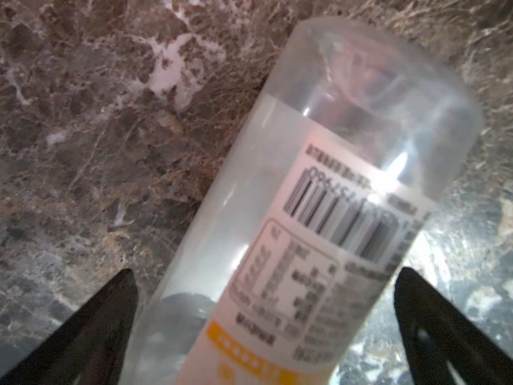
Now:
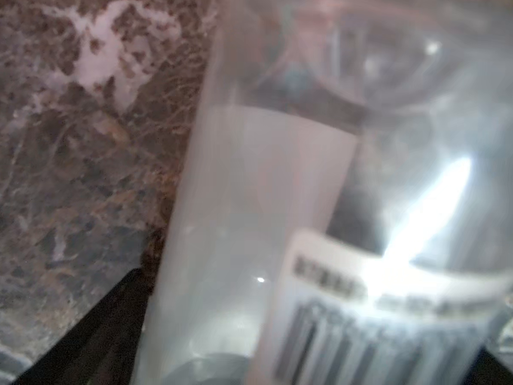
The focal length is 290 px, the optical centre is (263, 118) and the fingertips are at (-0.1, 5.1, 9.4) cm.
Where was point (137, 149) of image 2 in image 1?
[187, 139]
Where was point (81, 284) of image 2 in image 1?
[133, 245]
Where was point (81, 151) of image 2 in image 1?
[146, 139]
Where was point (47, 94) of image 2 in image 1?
[127, 96]
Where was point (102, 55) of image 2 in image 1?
[169, 70]
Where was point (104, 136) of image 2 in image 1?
[164, 128]
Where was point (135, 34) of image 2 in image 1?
[194, 57]
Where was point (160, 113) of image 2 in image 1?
[206, 113]
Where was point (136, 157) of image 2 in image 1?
[186, 145]
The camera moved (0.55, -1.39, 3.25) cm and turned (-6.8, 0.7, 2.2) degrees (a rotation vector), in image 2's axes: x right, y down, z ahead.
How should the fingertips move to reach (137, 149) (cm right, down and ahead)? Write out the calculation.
Same point in image 1: (187, 139)
Lens distortion: small
Corrected for the turn = (187, 139) rotated by (6.8, -0.7, -2.2) degrees = (184, 108)
Shift in x = 184 − 137 = 47 px
Pixels from centre = 184 − 263 = -79 px
Depth = (focal length × move right − pixels from centre × move ahead) ÷ shift = (290 × 0.55 − (-79) × 3.25) ÷ 47 = (159.5 − (-256.75)) ÷ 47 = 416.25 ÷ 47 = 8.9 cm
Right of the camera = (x − centre x) × depth ÷ focal length = (137 − 263) × 8.9 ÷ 290 = -3.9 cm
Down from the camera = (y − centre y) × depth ÷ focal length = (149 − 118) × 8.9 ÷ 290 = 1.0 cm
From the fingertips = (right, down, depth) − fingertips = (-3.9, 1.0, 8.9) − (-0.1, 5.1, 9.4) = (-3.8, -4.1, -0.5) cm
Between the fingers? no
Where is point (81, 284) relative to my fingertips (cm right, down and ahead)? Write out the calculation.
Same point in image 1: (133, 245)
Lens distortion: small
Corrected for the turn = (133, 245) rotated by (6.8, -0.7, -2.2) degrees = (139, 211)
Shift in y = 211 − 284 = -73 px
Pixels from centre = 211 − 118 = 93 px
Depth = (focal length × move down − pixels from centre × move ahead) ÷ shift = (290 × (-1.39) − 93 × 3.25) ÷ (-73) = (-403.1 − 302.25) ÷ (-73) = -705.35 ÷ (-73) = 9.7 cm
Right of the camera ≈ -6.1 cm
Down from the camera ≈ 5.2 cm
From the fingertips = (right, down, depth) − fingertips = (-6.1, 5.2, 9.7) − (-0.1, 5.1, 9.4) = (-6.0, 0.1, 0.3) cm
Between the fingers? no
